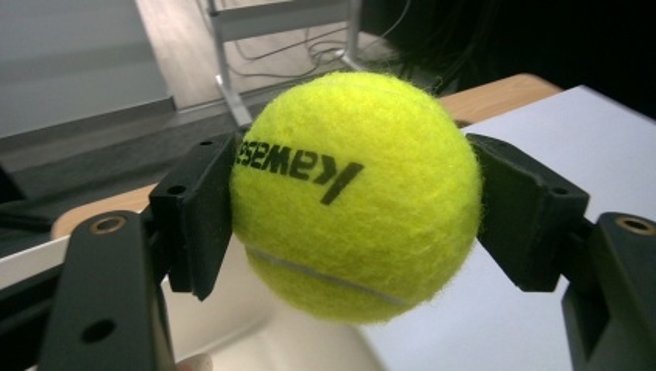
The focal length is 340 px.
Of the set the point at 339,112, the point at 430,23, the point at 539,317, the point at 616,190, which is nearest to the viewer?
the point at 339,112

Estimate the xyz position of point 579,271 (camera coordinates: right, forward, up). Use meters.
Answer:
(0.056, 0.073, -0.019)

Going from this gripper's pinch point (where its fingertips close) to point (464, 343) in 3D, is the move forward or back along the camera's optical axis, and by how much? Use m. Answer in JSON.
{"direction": "forward", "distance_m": 0.165}

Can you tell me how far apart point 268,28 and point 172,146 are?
73.9cm

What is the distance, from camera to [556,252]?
0.260 feet

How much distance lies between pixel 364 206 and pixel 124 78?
64.51 inches

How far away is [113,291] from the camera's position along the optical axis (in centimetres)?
5.5

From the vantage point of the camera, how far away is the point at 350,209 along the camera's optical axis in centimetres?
7.7

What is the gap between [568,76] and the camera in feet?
4.184

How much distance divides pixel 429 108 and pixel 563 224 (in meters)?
0.041

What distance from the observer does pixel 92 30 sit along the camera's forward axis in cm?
122.3

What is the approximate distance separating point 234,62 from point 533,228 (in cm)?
218.7

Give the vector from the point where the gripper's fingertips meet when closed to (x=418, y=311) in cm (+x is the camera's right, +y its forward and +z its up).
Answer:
(7.4, 18.3, -11.4)

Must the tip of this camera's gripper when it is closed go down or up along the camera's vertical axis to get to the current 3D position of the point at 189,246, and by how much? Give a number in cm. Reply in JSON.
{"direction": "down", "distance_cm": 1.9}

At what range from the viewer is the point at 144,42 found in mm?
1344

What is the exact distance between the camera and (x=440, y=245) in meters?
0.079

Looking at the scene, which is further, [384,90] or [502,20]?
[502,20]

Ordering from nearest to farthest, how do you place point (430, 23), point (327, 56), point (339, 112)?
point (339, 112) < point (430, 23) < point (327, 56)

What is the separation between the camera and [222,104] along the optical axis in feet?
5.606

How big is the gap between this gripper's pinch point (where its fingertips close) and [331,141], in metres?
0.029

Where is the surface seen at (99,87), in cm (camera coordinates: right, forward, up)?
(-93.9, 137.1, 40.6)

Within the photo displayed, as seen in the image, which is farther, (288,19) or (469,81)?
(288,19)

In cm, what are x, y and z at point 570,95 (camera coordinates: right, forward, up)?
(40.7, 55.8, 15.2)

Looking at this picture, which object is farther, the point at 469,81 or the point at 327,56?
the point at 327,56

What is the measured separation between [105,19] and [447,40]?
1499 mm

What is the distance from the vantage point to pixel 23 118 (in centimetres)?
130.4

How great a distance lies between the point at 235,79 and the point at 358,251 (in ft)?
6.514
